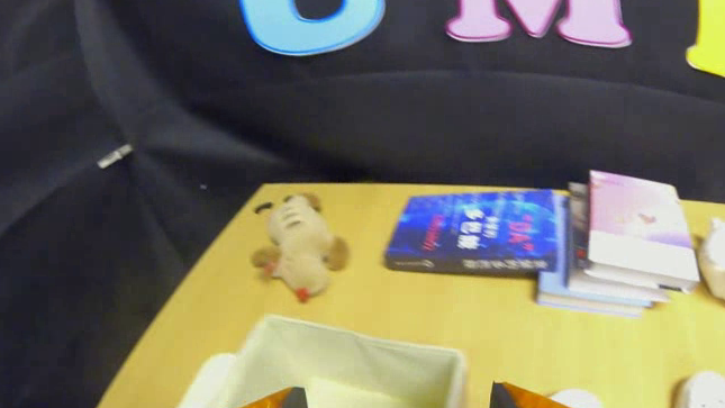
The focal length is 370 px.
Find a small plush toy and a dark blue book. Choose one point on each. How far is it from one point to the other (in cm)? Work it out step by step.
Small plush toy: at (307, 252), depth ≈ 58.2 cm
Dark blue book: at (472, 233), depth ≈ 55.8 cm
Difference in the image plane ≈ 26.3 cm
Depth difference = 58.2 - 55.8 = 2.4 cm
Total distance = √(difference in the image plane² + depth difference²) = √(26.3² + 2.4²) = 26.4 cm
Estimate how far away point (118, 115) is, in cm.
70.5
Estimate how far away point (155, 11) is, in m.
0.550
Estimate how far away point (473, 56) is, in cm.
59.7
